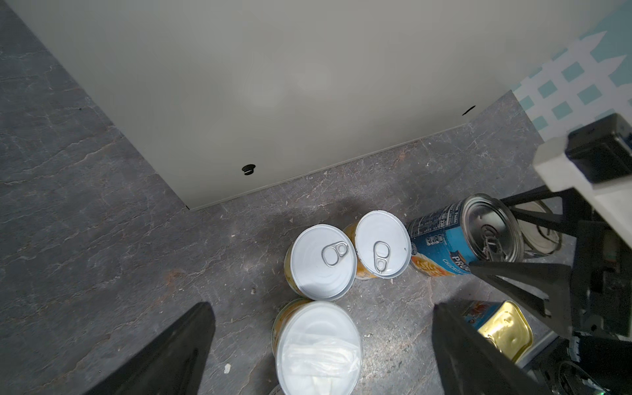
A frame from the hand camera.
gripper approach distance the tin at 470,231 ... 13.8 centimeters
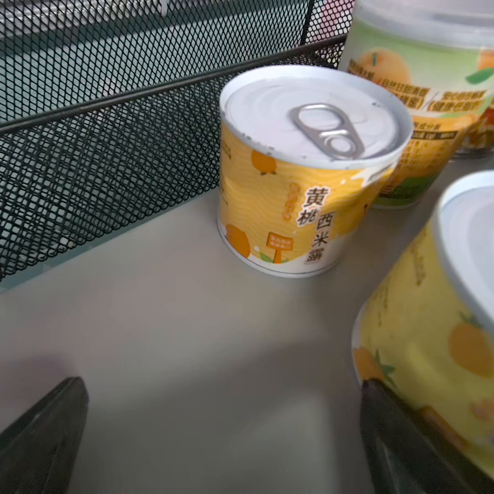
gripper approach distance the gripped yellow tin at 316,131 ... 4.5 centimeters
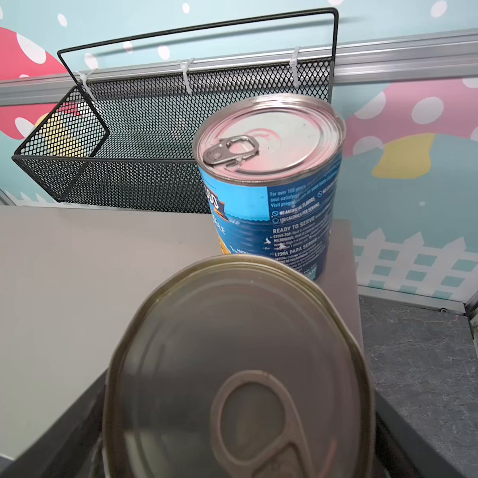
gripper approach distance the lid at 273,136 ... 9.5 centimeters
